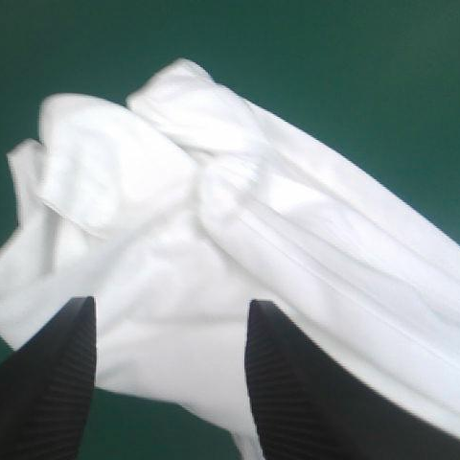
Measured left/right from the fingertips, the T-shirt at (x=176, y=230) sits 5 mm to the right.
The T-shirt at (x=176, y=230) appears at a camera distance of 285 mm.
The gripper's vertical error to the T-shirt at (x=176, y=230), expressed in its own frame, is 40 mm down.
